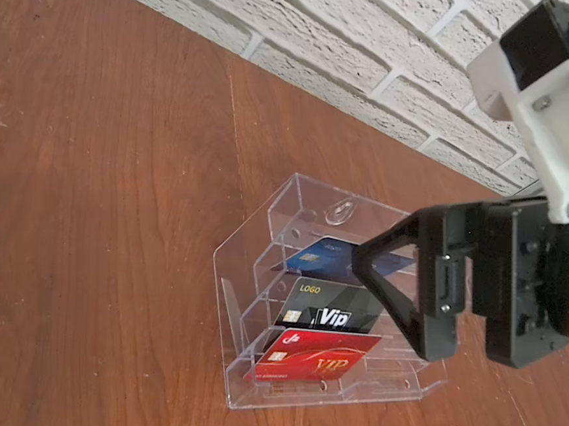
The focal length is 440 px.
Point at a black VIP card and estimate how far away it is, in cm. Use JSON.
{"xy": [322, 303], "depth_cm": 27.5}
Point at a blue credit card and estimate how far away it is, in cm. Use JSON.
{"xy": [322, 260], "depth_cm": 27.2}
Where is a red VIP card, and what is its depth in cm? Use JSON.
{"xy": [309, 355], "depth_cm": 28.9}
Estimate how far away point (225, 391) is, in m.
0.278
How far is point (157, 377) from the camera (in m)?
0.258
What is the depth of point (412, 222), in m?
0.224
